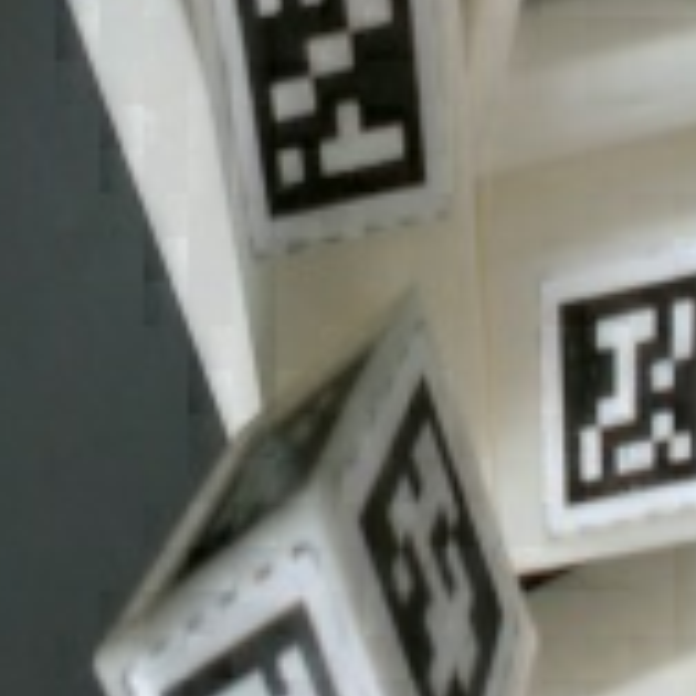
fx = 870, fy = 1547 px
Seen from the camera, the surface at (345, 406) lies at a depth of 9.2 cm.
Along the camera's viewing axis, the surface at (643, 273) is 11.1 cm out.
The Euclidean distance from the surface at (345, 406) to the surface at (328, 367) measures 2.0 cm.
From the camera's viewpoint, the farther of the surface at (328, 367) and the surface at (13, 676) is the surface at (13, 676).
As the crow flies, the surface at (389, 69) to the surface at (411, 229) is 1.2 cm.
The surface at (411, 229) sits 11.0 cm from the camera.
